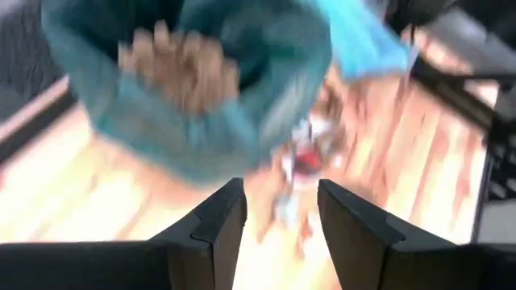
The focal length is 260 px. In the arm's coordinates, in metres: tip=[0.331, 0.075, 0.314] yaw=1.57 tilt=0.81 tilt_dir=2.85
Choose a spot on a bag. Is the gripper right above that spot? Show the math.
Bag: pixel (212, 146)
Going straight down, the gripper lands at: (206, 243)
Offset right in the picture: about -0.024 m (measured parallel to the ground, though from here the point appears right of the landing spot)
Offset up in the picture: about 0.054 m
Picture right, in the arm's axes = (cos(yaw), sin(yaw)) = (cos(1.57), sin(1.57)) = (0.001, 1.000)
Picture up, in the arm's axes = (-sin(yaw), cos(yaw)) = (-1.000, 0.001)
Move = offset right * picture right + offset up * picture up = -0.024 * (0.001, 1.000) + 0.054 * (-1.000, 0.001) = (-0.054, -0.024) m
New position = tip + move = (0.331, 0.075) + (-0.054, -0.024) = (0.277, 0.051) m
Distance to move = sqrt((-0.054)^2 + (-0.024)^2) = 0.059 m
Lined up (within 0.02 m)? 0.059 >= 0.02, so no
